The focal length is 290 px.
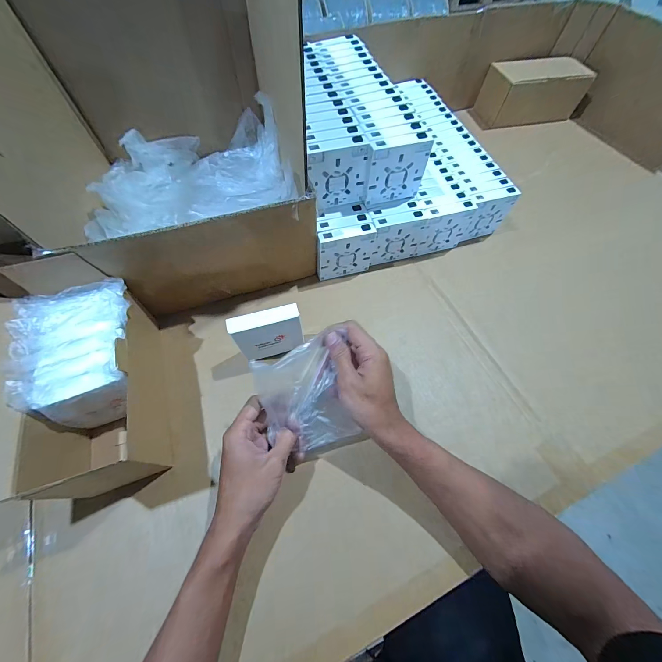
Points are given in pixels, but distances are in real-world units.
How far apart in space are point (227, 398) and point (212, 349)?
0.246ft

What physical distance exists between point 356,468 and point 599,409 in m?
0.347

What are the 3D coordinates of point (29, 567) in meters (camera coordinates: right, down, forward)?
(-0.309, 0.242, 0.300)

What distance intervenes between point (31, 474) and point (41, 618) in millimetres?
135

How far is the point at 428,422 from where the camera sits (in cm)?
38.7

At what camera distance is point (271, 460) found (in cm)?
29.5

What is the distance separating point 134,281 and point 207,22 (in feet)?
1.252

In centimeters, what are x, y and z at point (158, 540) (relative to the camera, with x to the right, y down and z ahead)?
(-19.0, 23.1, 32.3)

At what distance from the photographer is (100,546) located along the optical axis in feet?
1.026

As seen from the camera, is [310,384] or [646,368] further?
[646,368]

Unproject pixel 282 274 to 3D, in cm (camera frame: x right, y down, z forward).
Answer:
(-7.4, -8.7, 45.1)

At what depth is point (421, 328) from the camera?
45.4 cm

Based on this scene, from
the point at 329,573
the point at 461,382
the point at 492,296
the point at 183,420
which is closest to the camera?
the point at 329,573

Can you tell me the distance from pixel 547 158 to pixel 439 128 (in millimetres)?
314

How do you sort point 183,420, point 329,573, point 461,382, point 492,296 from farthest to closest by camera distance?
point 492,296, point 461,382, point 183,420, point 329,573

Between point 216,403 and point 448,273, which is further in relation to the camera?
point 448,273

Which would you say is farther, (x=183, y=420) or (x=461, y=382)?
(x=461, y=382)

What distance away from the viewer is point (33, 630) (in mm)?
276

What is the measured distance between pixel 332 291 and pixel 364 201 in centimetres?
14.5

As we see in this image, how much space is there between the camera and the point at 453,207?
0.451 m

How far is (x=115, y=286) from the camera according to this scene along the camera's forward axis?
0.342 m

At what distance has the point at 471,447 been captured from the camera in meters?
0.376

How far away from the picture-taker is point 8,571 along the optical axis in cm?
29.6
